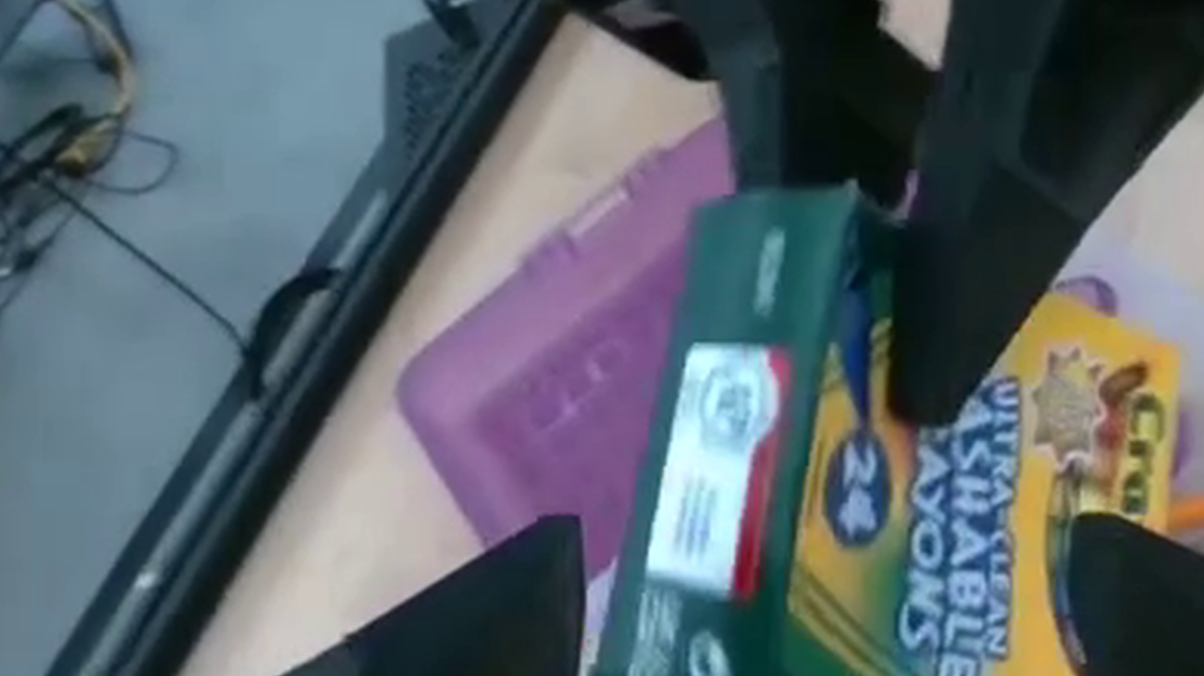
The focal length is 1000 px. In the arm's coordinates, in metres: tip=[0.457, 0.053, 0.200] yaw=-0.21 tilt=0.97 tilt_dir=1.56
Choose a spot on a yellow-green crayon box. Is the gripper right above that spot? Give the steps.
Yellow-green crayon box: at (924, 640)
Going straight down, the gripper lands at: (870, 628)
Error right in the picture ≈ 0.005 m
Error up in the picture ≈ 0.003 m
Picture right, in the arm's axes = (cos(yaw), sin(yaw)) = (cos(-0.21), sin(-0.21)) = (0.978, -0.208)
Picture up, in the arm's axes = (-sin(yaw), cos(yaw)) = (0.208, 0.978)
Move = error right * picture right + error up * picture up = 0.005 * (0.978, -0.208) + 0.003 * (0.208, 0.978) = (0.006, 0.002) m
Goal = tip + move = (0.457, 0.053) + (0.006, 0.002) = (0.463, 0.055) m
Distance to move = sqrt(0.006^2 + 0.002^2) = 0.006 m
Lined up (within 0.02 m)? 0.006 < 0.02, so yes
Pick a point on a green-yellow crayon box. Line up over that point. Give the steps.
Green-yellow crayon box: at (835, 621)
Going straight down, the gripper lands at: (870, 628)
Error right in the picture ≈ -0.004 m
Error up in the picture ≈ 0.000 m
Picture right, in the arm's axes = (cos(yaw), sin(yaw)) = (cos(-0.21), sin(-0.21)) = (0.978, -0.208)
Picture up, in the arm's axes = (-sin(yaw), cos(yaw)) = (0.208, 0.978)
Move = error right * picture right + error up * picture up = -0.004 * (0.978, -0.208) + 0.000 * (0.208, 0.978) = (-0.004, 0.001) m
Goal = tip + move = (0.457, 0.053) + (-0.004, 0.001) = (0.453, 0.054) m
Distance to move = sqrt((-0.004)^2 + 0.001^2) = 0.004 m
Lined up already (within 0.02 m)? 0.004 < 0.02, so yes
